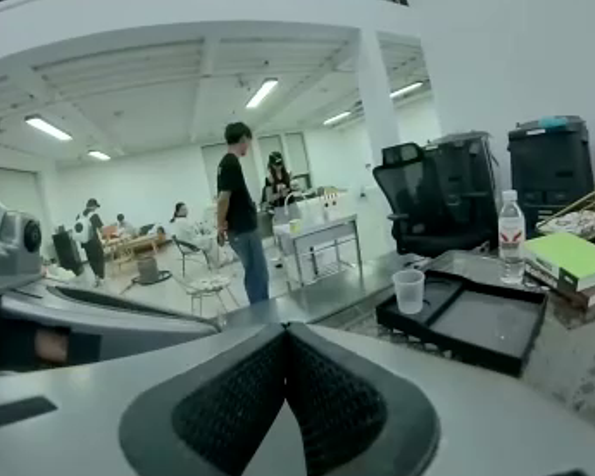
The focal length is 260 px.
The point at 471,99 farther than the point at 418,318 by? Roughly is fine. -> 6 feet
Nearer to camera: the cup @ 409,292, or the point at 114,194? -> the cup @ 409,292
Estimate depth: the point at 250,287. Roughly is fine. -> 8 feet
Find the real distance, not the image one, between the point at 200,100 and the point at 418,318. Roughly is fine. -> 15 feet
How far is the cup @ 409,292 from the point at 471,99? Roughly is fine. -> 10 feet
